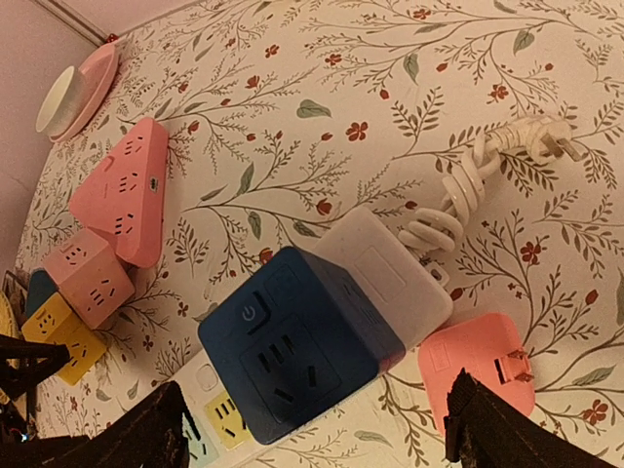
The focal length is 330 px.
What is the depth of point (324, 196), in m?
0.226
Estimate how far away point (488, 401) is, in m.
0.072
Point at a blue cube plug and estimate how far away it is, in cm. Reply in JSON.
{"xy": [297, 340], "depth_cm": 11.3}
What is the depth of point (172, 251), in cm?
27.1
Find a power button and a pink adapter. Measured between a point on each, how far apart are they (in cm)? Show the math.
Power button: pixel (254, 314), depth ≈ 12.0 cm
Pink adapter: pixel (484, 345), depth ≈ 14.9 cm
Difference in the image plane ≈ 11.3 cm
Depth difference = 14.9 - 12.0 = 2.9 cm
Total distance = √(difference in the image plane² + depth difference²) = √(11.3² + 2.9²) = 11.7 cm
